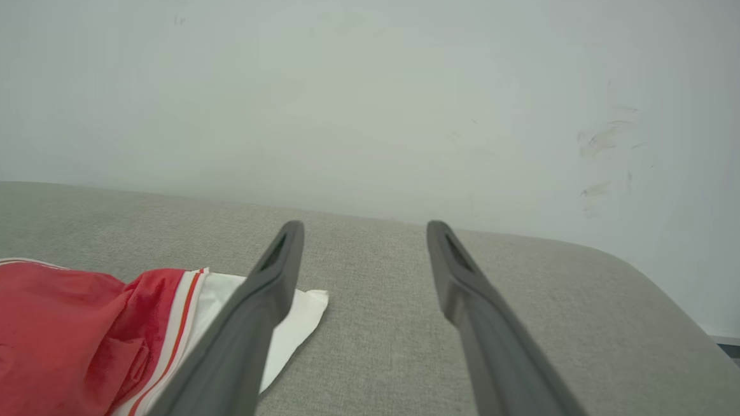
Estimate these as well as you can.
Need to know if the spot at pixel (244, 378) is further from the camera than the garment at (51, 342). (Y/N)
N
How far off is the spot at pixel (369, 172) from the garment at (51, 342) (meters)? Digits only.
0.495
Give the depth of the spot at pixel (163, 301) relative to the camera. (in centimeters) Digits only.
22.5
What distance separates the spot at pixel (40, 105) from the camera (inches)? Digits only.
24.3
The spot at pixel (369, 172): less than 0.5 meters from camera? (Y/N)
N
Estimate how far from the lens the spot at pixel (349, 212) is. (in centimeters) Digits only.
63.4
